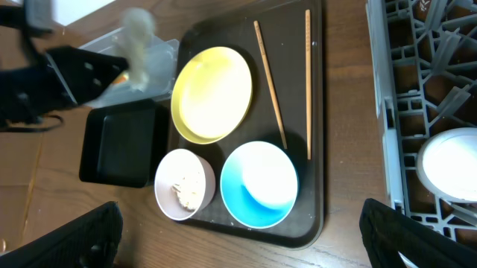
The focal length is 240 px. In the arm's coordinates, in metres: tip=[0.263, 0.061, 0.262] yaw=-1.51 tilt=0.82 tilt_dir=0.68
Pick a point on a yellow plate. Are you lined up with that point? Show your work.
Yellow plate: pixel (212, 88)
Spot straight below the gripper: (344, 195)
Offset right in the image ≈ -0.217 m
Offset up in the image ≈ 0.193 m
Image right, in the arm's axes = (cos(yaw), sin(yaw)) = (cos(-1.51), sin(-1.51)) = (0.061, -0.998)
Image up, in the arm's axes = (-sin(yaw), cos(yaw)) = (0.998, 0.061)
Move = offset right · image right + offset up · image up = -0.217 · (0.061, -0.998) + 0.193 · (0.998, 0.061) = (0.179, 0.228) m
New position = tip + move = (0.263, 0.061) + (0.179, 0.228) = (0.442, 0.289) m
Distance to move = √(0.179² + 0.228²) = 0.290 m
Lined up (within 0.02 m)? 0.290 ≥ 0.02, so no
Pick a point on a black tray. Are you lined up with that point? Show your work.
Black tray: pixel (226, 30)
Spot straight below the gripper: (344, 195)
Offset right in the image ≈ -0.188 m
Offset up in the image ≈ 0.305 m
Image right, in the arm's axes = (cos(yaw), sin(yaw)) = (cos(-1.51), sin(-1.51)) = (0.061, -0.998)
Image up, in the arm's axes = (-sin(yaw), cos(yaw)) = (0.998, 0.061)
Move = offset right · image right + offset up · image up = -0.188 · (0.061, -0.998) + 0.305 · (0.998, 0.061) = (0.293, 0.206) m
New position = tip + move = (0.263, 0.061) + (0.293, 0.206) = (0.556, 0.267) m
Distance to move = √(0.293² + 0.206²) = 0.358 m
Lined up (within 0.02 m)? 0.358 ≥ 0.02, so no
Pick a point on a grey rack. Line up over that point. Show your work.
Grey rack: pixel (422, 30)
Spot straight below the gripper: (344, 195)
Offset right in the image ≈ 0.106 m
Offset up in the image ≈ 0.196 m
Image right, in the arm's axes = (cos(yaw), sin(yaw)) = (cos(-1.51), sin(-1.51)) = (0.061, -0.998)
Image up, in the arm's axes = (-sin(yaw), cos(yaw)) = (0.998, 0.061)
Move = offset right · image right + offset up · image up = 0.106 · (0.061, -0.998) + 0.196 · (0.998, 0.061) = (0.202, -0.094) m
New position = tip + move = (0.263, 0.061) + (0.202, -0.094) = (0.465, -0.033) m
Distance to move = √(0.202² + (-0.094)²) = 0.223 m
Lined up to begin with (within 0.02 m)? 0.223 ≥ 0.02, so no
